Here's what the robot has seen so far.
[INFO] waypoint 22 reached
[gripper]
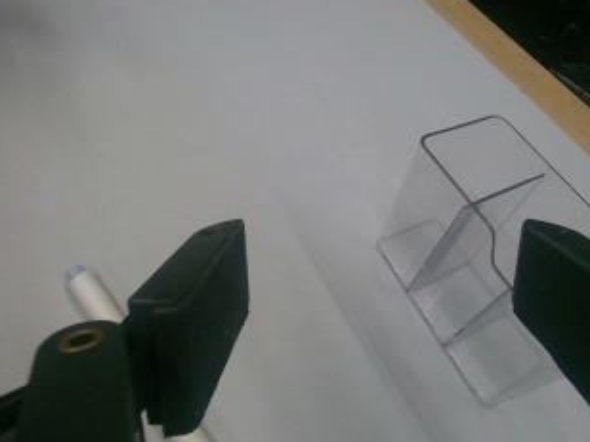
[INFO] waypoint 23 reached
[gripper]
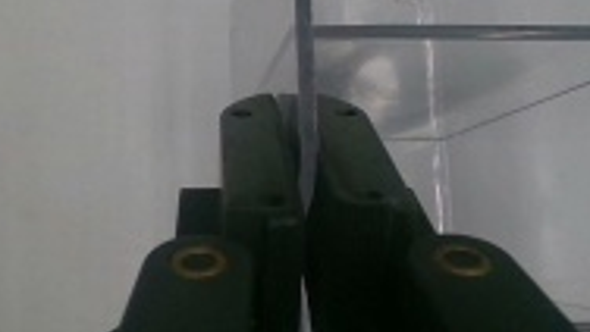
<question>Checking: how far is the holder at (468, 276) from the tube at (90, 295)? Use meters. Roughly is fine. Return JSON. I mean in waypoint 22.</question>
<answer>{"answer_m": 0.21}</answer>
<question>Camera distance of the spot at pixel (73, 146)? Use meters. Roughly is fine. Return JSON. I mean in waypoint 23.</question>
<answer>{"answer_m": 0.21}</answer>
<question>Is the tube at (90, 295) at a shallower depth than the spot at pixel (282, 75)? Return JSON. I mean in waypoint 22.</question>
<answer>{"answer": true}</answer>
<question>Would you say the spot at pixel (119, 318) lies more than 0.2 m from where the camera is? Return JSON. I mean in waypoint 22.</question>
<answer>{"answer": true}</answer>
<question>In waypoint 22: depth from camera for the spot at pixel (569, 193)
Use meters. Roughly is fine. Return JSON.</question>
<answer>{"answer_m": 0.20}</answer>
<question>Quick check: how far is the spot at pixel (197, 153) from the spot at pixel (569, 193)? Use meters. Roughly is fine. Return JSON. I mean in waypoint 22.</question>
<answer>{"answer_m": 0.25}</answer>
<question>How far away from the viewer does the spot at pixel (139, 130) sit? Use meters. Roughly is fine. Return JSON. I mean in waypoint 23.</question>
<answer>{"answer_m": 0.21}</answer>
